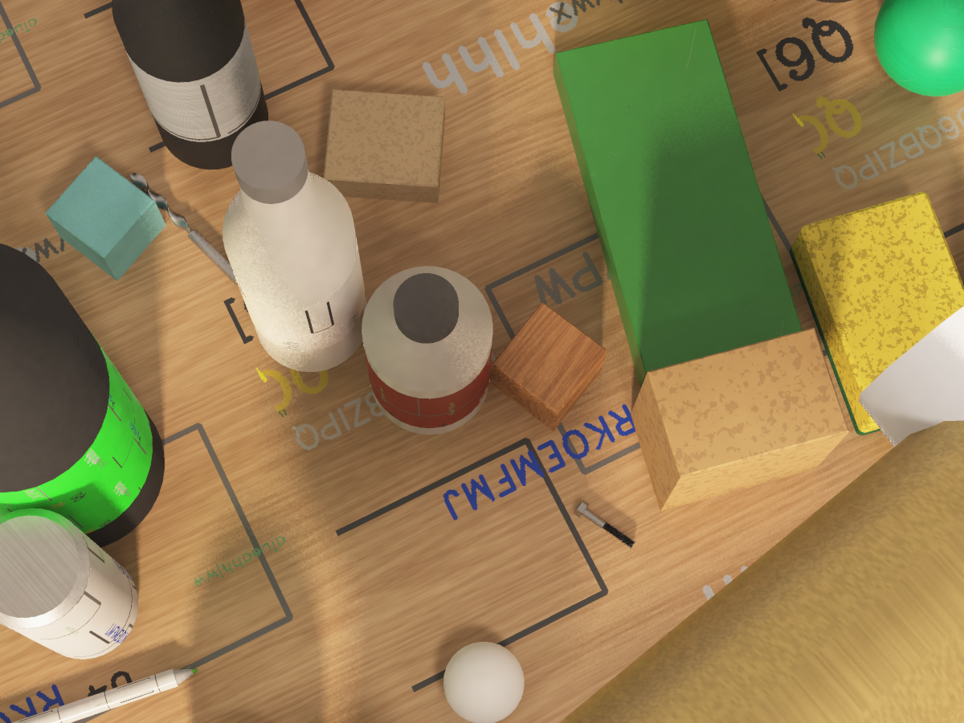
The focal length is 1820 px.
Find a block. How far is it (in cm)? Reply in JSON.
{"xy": [106, 218], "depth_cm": 93.5}
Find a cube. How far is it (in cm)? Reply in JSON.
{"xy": [547, 366], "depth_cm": 91.6}
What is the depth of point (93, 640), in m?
0.87
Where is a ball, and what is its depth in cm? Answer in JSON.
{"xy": [484, 682], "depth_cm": 87.6}
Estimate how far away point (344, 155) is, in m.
0.96
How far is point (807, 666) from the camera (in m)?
0.47
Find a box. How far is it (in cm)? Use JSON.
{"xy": [385, 145], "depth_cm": 96.3}
